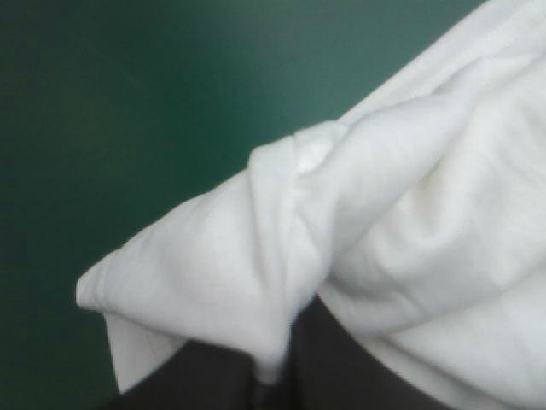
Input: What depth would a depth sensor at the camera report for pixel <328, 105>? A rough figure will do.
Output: 17 cm
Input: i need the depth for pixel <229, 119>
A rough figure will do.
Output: 18 cm
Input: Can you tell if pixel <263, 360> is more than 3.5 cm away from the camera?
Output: yes
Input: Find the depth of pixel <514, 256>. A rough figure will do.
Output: 12 cm
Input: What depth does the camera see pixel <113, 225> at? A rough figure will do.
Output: 18 cm
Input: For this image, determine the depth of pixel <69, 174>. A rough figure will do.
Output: 19 cm
